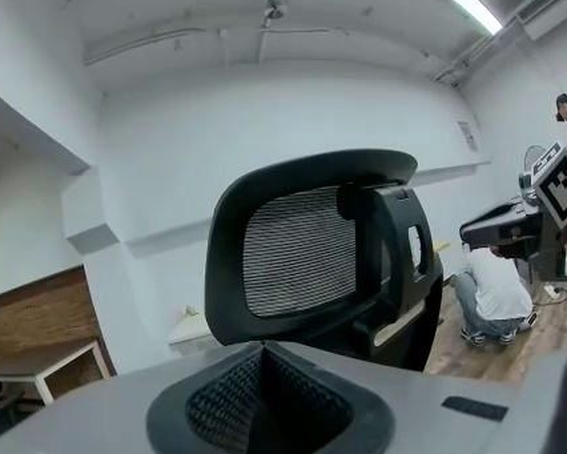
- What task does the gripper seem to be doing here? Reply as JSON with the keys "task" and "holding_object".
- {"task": "unclear; the gripper is facing a black office chair", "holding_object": false}
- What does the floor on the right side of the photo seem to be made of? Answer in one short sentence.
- It seems to be made of wood or a wood-look material.
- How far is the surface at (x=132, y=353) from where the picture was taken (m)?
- The depth is 1.18 meters.
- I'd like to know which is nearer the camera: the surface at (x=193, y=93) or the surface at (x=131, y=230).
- The surface at (x=131, y=230) is in front.
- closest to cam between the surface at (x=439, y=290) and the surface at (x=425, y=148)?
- The surface at (x=439, y=290) is nearer.
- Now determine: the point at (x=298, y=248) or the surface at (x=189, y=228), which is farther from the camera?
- Probably the surface at (x=189, y=228).
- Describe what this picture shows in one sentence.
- A tilted wide-angle view of a white-walled room shows a black office chair behind a gripper at the bottom edge, with a person in a white top crouching on the floor at the right near some equipment.
